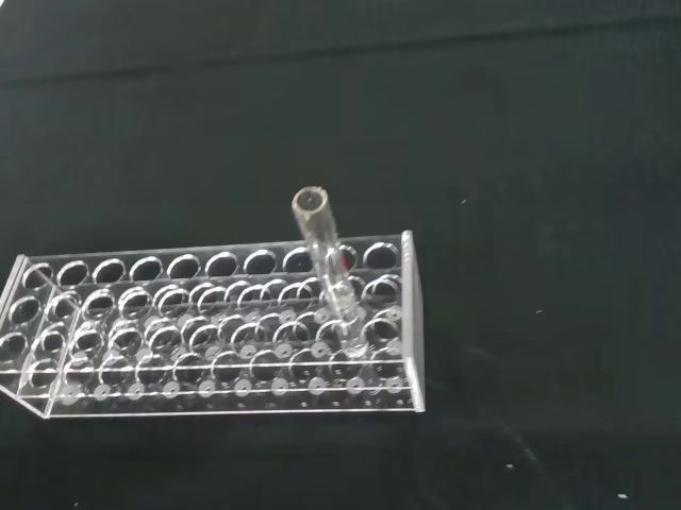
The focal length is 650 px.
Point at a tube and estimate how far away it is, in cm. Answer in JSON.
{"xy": [325, 267], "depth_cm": 33.0}
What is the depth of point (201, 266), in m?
0.385
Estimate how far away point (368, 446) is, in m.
0.374
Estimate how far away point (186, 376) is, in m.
0.397
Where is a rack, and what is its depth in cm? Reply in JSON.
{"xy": [219, 332], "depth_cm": 38.2}
